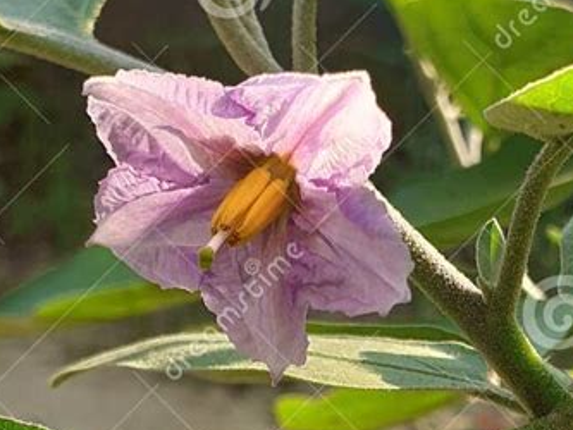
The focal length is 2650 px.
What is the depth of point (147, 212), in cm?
28.4
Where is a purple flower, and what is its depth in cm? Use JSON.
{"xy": [253, 198], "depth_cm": 27.5}
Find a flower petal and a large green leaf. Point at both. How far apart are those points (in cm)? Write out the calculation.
Flower petal: pixel (314, 121), depth ≈ 26.9 cm
Large green leaf: pixel (322, 363), depth ≈ 30.1 cm
Gap in the image plane ≈ 2.3 cm
Depth gap = 30.1 - 26.9 = 3.2 cm
Straight-line distance = sqrt(gap in the image plane^2 + depth gap^2) = sqrt(2.3^2 + 3.2^2) = 3.9 cm
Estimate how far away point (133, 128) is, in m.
0.279
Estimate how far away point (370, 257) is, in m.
0.274
